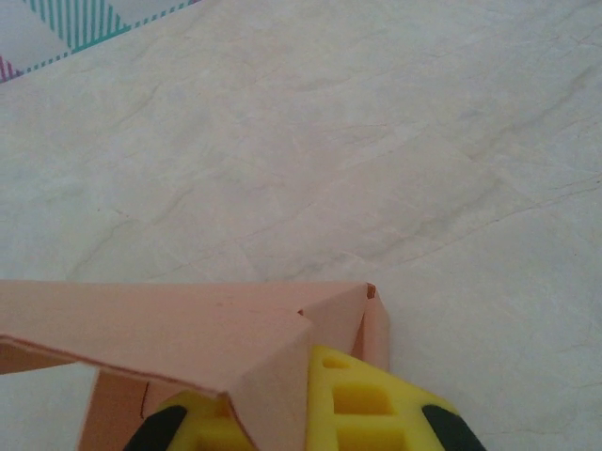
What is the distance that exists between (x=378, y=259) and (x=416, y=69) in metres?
0.15

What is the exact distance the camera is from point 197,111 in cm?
32.9

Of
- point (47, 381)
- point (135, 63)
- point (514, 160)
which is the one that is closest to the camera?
point (514, 160)

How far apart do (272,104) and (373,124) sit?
90 mm

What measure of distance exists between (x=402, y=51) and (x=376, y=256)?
0.553 ft

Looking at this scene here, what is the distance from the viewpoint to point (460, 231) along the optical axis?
0.690 feet

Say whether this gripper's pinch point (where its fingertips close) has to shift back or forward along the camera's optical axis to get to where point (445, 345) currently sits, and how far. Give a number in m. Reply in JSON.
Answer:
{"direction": "forward", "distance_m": 0.095}

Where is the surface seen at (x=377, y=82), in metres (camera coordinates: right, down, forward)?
(0.061, -0.109, 0.277)

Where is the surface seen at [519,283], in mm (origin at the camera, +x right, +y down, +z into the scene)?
(115, 29, 189)

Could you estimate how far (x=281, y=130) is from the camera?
0.29 meters

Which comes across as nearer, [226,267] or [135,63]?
[226,267]

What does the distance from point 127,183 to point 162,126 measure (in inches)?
2.43

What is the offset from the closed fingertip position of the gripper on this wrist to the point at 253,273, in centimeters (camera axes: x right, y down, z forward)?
(-3.0, -0.4, 14.8)

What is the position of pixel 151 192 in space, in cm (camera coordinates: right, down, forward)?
(-11.9, -2.9, 30.3)

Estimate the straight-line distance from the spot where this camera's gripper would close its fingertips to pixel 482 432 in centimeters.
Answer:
12.7

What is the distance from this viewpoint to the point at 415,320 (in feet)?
0.65

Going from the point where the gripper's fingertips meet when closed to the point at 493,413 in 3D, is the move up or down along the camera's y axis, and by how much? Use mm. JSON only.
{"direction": "down", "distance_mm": 52}

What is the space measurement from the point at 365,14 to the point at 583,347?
287mm

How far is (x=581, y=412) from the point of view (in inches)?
6.31

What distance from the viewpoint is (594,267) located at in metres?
0.18

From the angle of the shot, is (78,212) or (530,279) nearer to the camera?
(530,279)

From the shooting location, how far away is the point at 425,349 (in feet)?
0.62

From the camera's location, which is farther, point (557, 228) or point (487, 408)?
point (557, 228)

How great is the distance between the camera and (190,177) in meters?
0.30

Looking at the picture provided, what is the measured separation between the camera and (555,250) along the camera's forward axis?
7.50 inches

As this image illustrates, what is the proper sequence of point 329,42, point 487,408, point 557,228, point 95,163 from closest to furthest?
point 487,408 < point 557,228 < point 329,42 < point 95,163

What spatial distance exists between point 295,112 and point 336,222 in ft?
0.34
